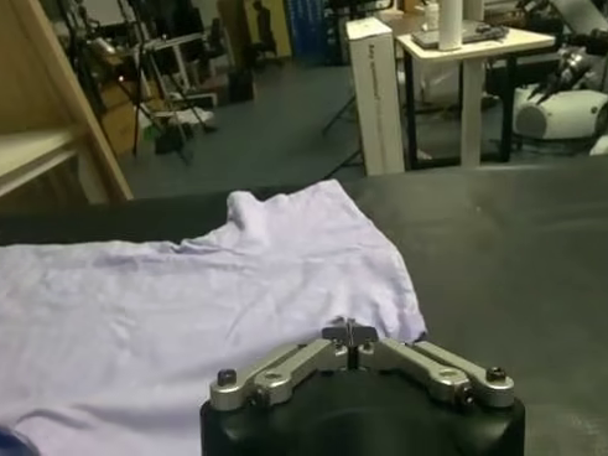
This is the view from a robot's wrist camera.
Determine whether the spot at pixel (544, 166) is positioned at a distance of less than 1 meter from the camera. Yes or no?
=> Yes.
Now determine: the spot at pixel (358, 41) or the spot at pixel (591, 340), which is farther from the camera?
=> The spot at pixel (358, 41).
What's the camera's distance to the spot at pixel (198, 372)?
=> 0.277 meters.
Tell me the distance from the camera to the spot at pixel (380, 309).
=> 0.295 meters.
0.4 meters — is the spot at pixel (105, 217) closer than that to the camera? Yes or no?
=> No.
